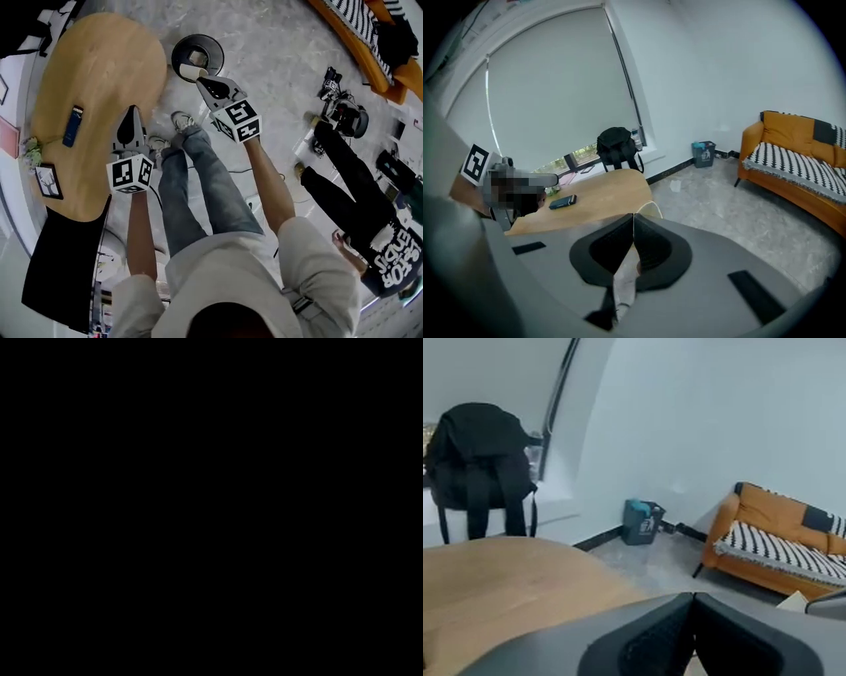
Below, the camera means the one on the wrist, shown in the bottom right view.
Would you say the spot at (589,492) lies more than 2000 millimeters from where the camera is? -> no
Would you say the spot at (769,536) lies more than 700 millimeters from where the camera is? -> yes
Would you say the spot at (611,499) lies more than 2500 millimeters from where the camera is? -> no
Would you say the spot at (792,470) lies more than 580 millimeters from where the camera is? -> yes
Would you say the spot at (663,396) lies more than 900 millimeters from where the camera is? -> yes
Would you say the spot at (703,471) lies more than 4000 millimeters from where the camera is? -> no
